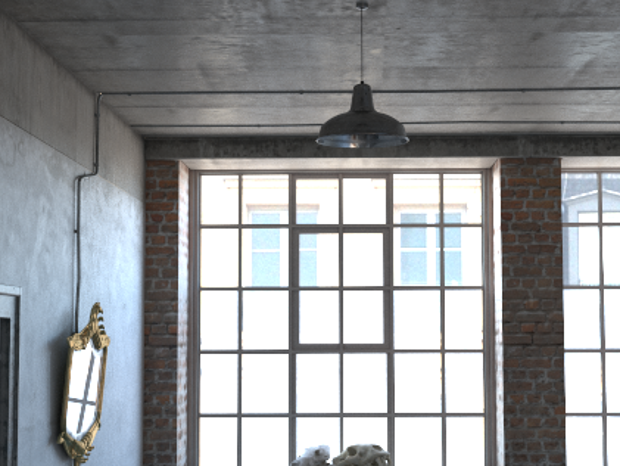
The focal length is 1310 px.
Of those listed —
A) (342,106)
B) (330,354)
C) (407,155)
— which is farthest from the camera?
(330,354)

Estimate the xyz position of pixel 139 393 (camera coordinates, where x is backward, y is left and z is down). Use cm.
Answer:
(-1153, 150, 140)

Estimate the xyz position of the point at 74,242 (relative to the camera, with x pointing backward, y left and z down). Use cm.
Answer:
(-897, 161, 6)

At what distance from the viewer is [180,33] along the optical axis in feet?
25.5

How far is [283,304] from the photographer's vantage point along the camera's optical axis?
12.5 metres

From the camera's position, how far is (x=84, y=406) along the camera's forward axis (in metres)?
8.99

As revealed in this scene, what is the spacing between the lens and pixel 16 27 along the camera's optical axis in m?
7.51

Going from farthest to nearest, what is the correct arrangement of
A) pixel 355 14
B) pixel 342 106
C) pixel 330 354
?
pixel 330 354, pixel 342 106, pixel 355 14

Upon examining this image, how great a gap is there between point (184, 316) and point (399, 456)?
2427 mm

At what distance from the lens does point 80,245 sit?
899cm

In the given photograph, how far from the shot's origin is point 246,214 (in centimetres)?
1263

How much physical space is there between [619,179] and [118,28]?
6372mm

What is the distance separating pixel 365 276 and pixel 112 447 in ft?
10.8

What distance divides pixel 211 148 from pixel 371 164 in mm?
1523

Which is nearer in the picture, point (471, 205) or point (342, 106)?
point (342, 106)

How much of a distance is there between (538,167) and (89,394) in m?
4.79

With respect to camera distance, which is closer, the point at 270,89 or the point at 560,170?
the point at 270,89

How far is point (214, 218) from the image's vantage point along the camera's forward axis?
12.6 meters

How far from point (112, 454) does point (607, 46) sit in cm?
499

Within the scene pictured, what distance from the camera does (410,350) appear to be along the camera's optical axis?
40.8 feet

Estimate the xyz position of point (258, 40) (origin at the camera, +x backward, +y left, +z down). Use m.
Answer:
(-7.98, 0.31, -1.18)

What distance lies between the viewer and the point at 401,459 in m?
12.4

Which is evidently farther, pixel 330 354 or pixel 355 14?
pixel 330 354
